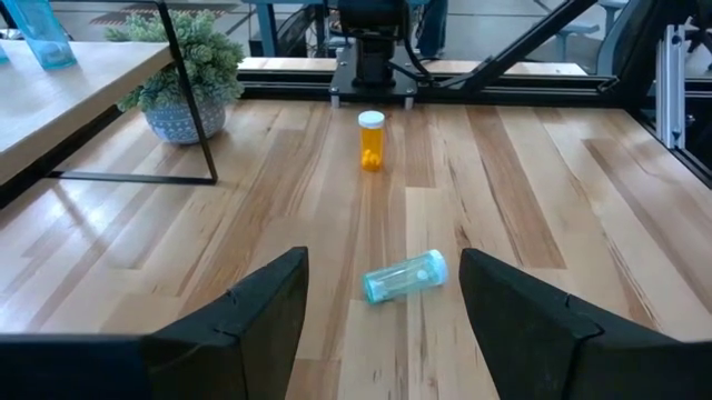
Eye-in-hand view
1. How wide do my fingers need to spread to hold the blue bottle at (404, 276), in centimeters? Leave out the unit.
2.3
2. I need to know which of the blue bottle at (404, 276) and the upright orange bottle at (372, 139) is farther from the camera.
upright orange bottle
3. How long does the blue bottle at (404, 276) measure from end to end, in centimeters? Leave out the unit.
6.5
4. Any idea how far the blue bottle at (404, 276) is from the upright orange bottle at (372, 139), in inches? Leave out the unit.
6.5
